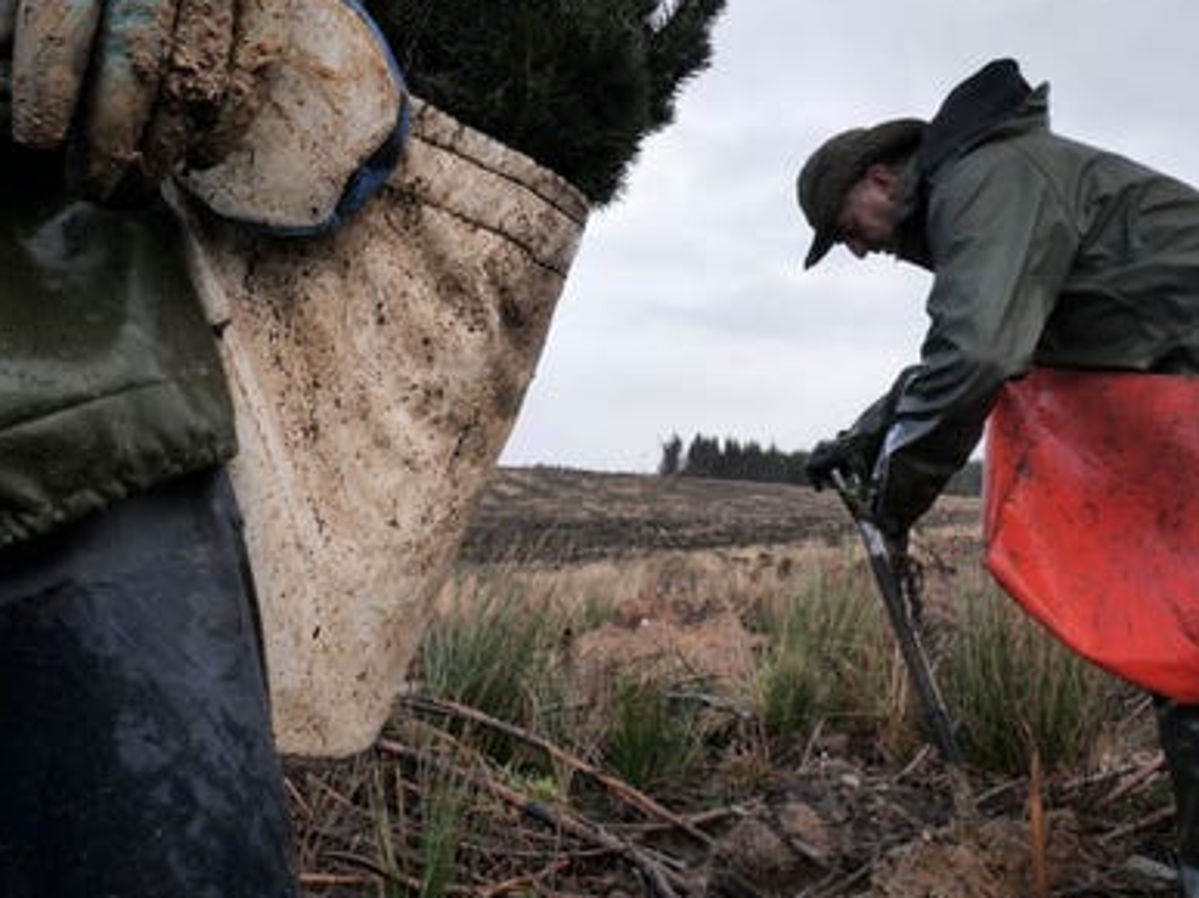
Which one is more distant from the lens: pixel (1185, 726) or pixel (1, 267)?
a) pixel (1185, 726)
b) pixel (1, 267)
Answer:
a
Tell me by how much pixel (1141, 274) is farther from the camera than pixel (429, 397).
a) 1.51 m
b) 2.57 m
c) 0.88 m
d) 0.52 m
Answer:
c
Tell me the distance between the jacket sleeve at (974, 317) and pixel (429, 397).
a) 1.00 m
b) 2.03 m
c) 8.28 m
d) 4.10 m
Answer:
a
